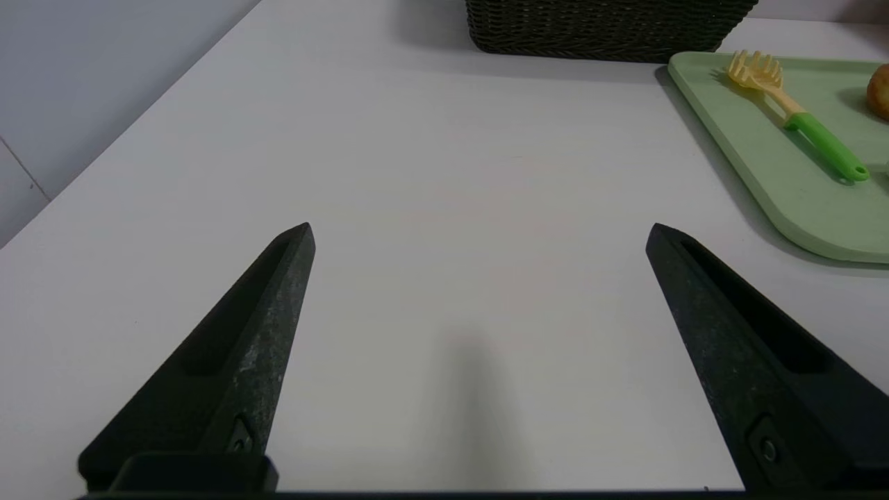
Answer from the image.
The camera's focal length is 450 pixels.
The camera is 17.9 cm above the table.
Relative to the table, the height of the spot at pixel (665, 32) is 2.8 cm.
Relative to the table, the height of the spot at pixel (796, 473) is 10.5 cm.
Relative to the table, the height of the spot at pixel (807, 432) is 11.2 cm.
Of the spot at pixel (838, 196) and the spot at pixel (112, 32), the spot at pixel (838, 196) is lower.
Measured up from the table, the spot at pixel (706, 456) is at 0.0 cm.
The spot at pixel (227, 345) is 10.8 cm above the table.
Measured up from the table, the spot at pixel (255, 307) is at 10.6 cm.
